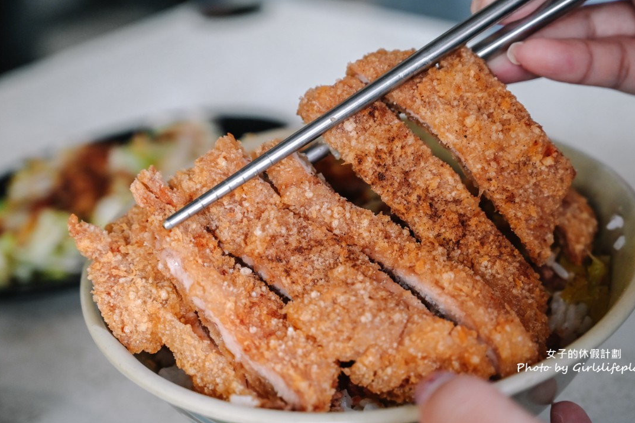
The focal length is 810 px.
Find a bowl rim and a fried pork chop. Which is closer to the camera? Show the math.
Bowl rim: pixel (388, 413), depth ≈ 20.5 cm
Fried pork chop: pixel (344, 259), depth ≈ 23.7 cm
Comparison: 20.5 < 23.7
Answer: bowl rim
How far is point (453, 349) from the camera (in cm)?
21.6
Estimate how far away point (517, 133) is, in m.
0.25
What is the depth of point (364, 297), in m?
0.23
